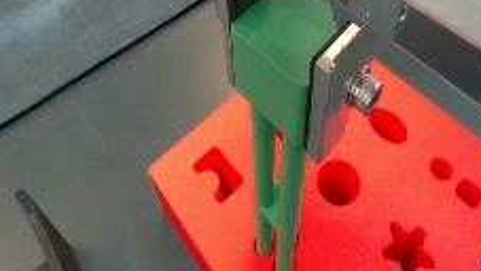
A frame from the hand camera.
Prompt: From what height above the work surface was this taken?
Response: Approx. 27.5 centimeters.

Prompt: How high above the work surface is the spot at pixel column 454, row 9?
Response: Approx. 23.5 centimeters.

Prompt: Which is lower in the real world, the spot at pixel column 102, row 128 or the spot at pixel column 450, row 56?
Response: The spot at pixel column 102, row 128.

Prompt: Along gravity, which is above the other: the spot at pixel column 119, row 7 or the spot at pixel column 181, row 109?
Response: The spot at pixel column 119, row 7.

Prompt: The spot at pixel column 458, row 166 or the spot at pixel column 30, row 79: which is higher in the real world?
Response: The spot at pixel column 458, row 166.

